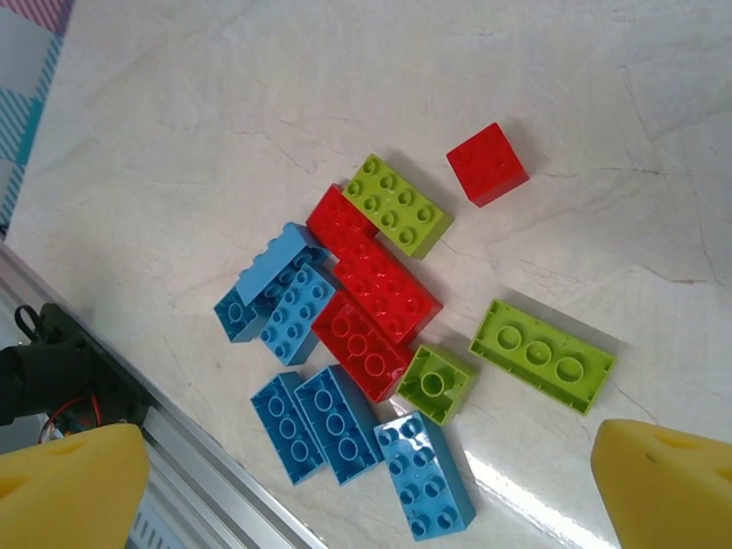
Where should a text box go to avoid covering the long lime green brick seen at 542,356, left or right?
(a) left
(b) right
a
If the long lime green brick seen at 542,356 slid into the lime green rectangle, which way would the lime green rectangle get knocked from the camera's view, left or right?
(a) left
(b) right
a
Using screen coordinates where y increases downward, is the dy needed to move a cursor from the lime green rectangle to the long lime green brick seen at 542,356 positive or negative?
(a) positive
(b) negative
a
